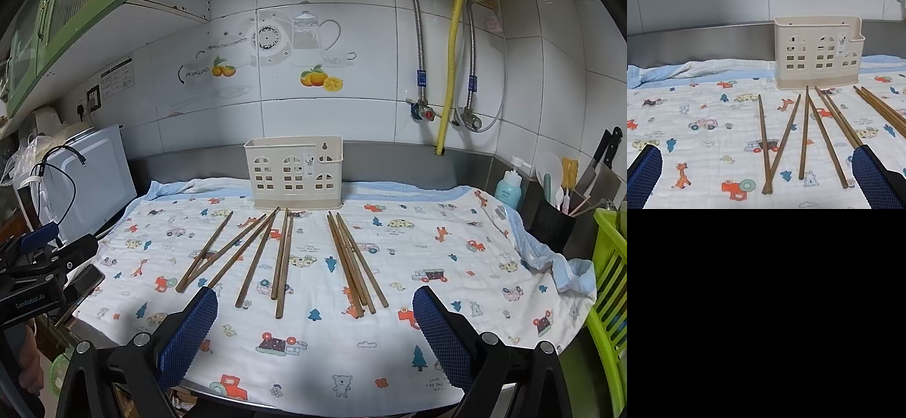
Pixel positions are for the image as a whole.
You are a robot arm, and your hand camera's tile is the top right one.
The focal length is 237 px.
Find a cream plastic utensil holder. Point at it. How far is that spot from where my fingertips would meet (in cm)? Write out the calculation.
Where the fingertips would meet: at (756, 141), depth ≈ 13.1 cm
Cream plastic utensil holder: at (819, 51), depth ≈ 46.6 cm
Ahead = object depth - fingertip depth = 46.6 - 13.1 = 33.5 cm
Right of the fingertips ≈ 12.6 cm
Down from the fingertips ≈ -9.2 cm
Distance = √(ahead² + right² + down²) = √(33.5² + 12.6² + (-9.2)²) = 37.0 cm
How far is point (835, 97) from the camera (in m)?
0.47
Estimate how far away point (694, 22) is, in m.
0.57
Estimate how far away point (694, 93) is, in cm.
50.3
